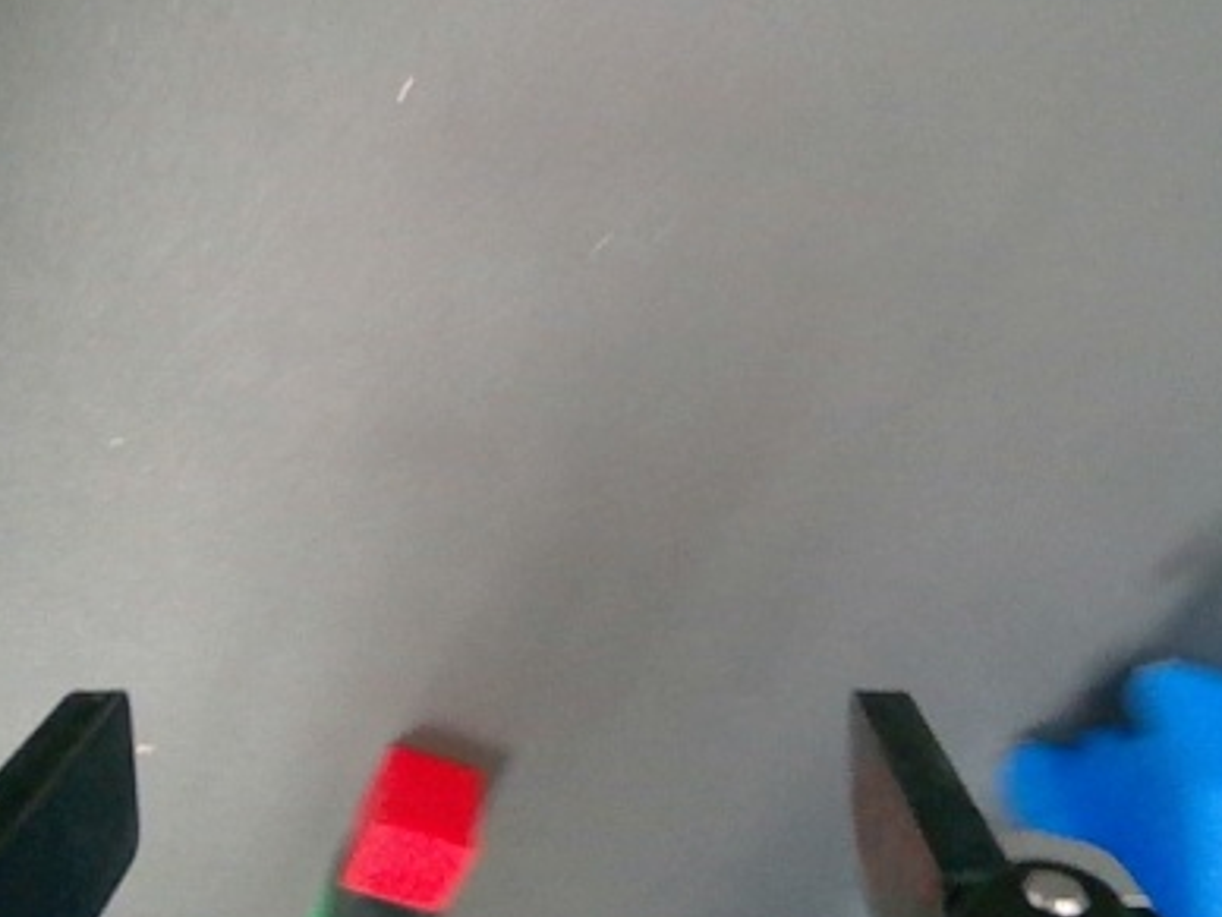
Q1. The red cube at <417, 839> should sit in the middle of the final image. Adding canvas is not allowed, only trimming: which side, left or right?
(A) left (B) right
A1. B

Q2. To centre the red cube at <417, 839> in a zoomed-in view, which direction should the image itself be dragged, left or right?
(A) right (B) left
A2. A

